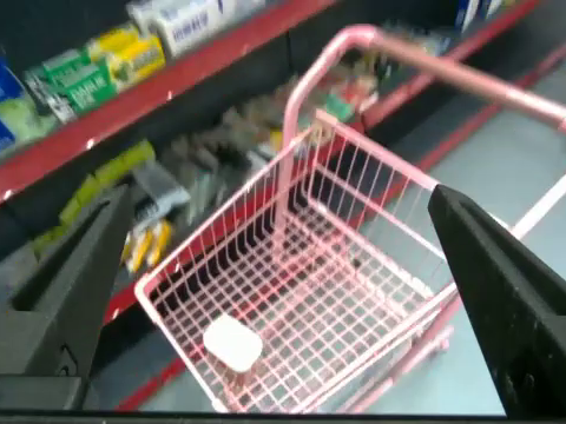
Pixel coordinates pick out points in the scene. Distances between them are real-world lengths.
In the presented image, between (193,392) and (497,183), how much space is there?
4.626 ft

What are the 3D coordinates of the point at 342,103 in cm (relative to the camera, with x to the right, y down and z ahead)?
(16.5, -30.7, 110.5)

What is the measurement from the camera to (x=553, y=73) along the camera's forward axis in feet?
6.50

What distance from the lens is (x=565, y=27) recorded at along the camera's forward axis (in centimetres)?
197.2

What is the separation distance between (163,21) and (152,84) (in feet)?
0.33

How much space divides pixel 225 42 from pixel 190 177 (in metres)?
0.38

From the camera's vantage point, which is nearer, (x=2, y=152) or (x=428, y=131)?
(x=2, y=152)

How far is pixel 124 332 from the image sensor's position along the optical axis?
1.20m

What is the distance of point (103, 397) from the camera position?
110.9cm

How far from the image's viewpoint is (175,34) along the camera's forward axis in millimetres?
615

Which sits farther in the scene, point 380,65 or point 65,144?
point 380,65

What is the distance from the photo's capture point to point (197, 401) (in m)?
1.18

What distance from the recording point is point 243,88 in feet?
3.67

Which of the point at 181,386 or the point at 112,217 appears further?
the point at 181,386

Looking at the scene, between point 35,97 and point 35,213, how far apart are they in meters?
0.49

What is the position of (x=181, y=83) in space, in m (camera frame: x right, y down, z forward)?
(-0.172, -0.217, 0.635)

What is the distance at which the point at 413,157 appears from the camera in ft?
5.08
